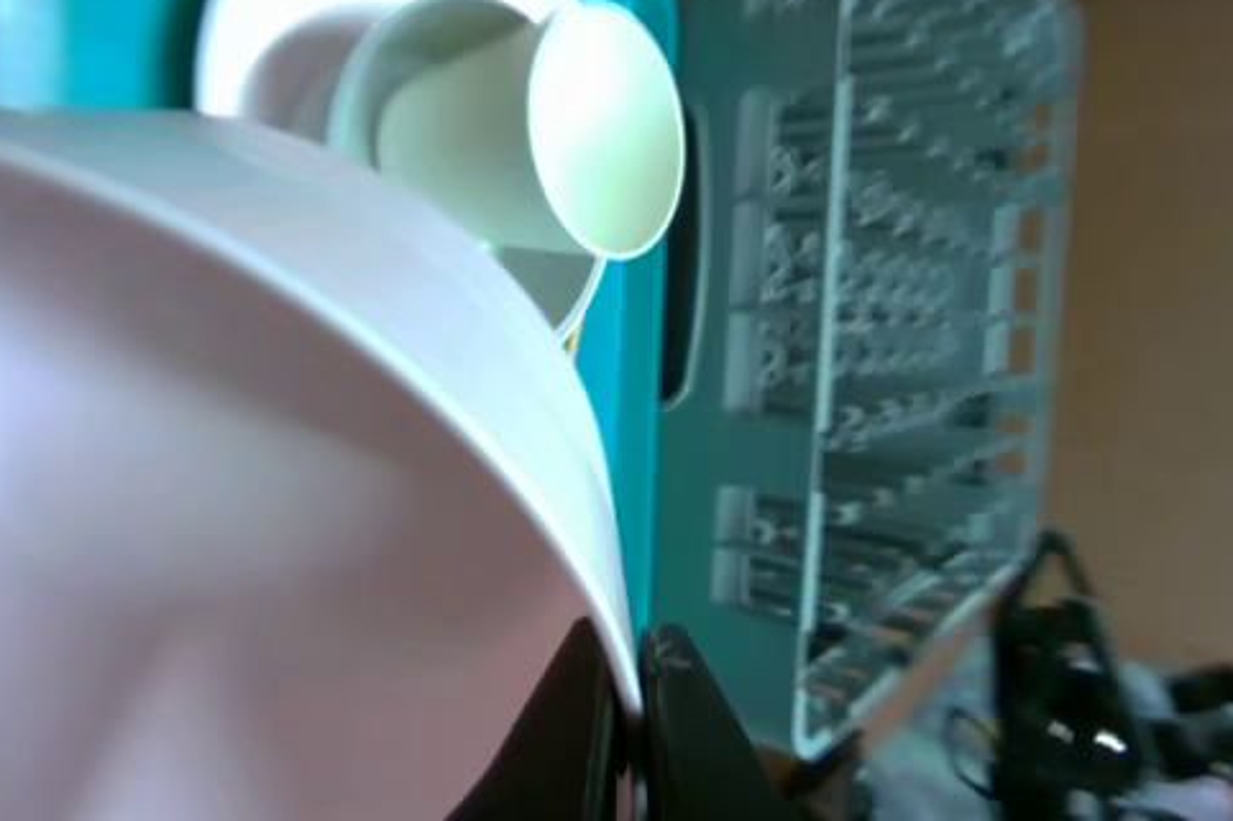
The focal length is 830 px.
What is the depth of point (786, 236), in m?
0.39
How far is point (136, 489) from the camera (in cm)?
13.3
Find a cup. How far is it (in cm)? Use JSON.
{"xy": [533, 131], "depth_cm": 22.8}
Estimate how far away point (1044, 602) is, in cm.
49.9
